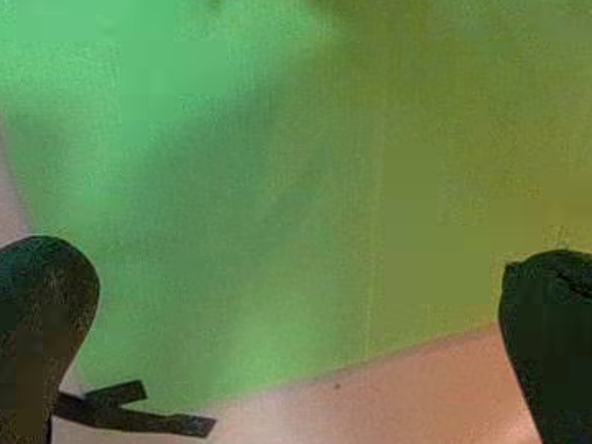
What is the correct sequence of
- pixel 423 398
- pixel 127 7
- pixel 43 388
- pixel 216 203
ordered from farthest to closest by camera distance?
pixel 423 398
pixel 216 203
pixel 127 7
pixel 43 388

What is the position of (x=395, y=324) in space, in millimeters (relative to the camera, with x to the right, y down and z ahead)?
(54, 57, 378)

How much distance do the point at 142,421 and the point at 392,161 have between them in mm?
184

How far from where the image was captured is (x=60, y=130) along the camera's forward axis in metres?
0.25

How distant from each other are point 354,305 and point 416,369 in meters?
0.08

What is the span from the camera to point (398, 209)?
332 millimetres

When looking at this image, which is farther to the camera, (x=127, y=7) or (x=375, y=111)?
(x=375, y=111)

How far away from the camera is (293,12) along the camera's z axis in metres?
0.26

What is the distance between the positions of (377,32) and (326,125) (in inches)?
1.72

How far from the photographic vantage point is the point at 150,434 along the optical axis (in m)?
0.35

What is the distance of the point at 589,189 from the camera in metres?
0.38

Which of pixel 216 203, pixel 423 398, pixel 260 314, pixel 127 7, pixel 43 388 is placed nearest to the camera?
pixel 43 388

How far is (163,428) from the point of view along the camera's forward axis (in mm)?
355

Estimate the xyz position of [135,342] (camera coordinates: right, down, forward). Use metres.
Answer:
(-0.077, 0.058, 0.316)

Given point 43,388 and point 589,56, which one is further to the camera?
point 589,56

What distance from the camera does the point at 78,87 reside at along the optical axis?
243 mm

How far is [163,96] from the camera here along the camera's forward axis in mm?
257

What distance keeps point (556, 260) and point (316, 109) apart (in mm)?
198

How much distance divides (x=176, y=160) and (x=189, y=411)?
152 millimetres

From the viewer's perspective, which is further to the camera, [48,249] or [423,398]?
[423,398]

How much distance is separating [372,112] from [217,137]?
6.9cm

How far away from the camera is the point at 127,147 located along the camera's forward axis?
262 millimetres

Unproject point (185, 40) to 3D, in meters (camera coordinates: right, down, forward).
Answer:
(-0.042, -0.068, 0.248)
